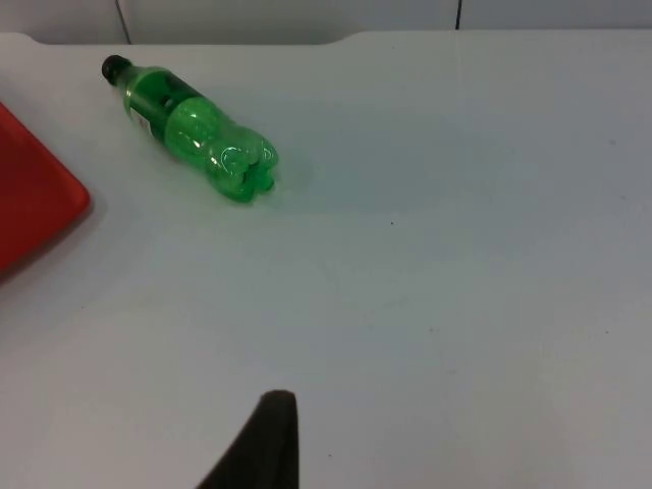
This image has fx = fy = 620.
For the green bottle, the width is 58 mm.
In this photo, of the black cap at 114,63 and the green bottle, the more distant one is the black cap.
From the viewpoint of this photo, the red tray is 569 mm away.
